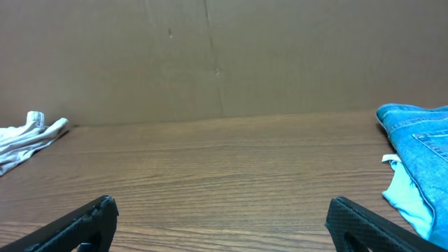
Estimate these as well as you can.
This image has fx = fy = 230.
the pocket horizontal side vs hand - Right
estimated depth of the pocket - 36.4 centimetres
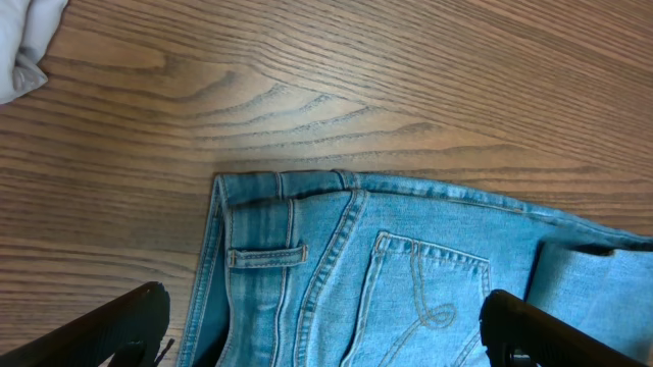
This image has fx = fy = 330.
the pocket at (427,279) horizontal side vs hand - Right
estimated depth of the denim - 22.8 centimetres
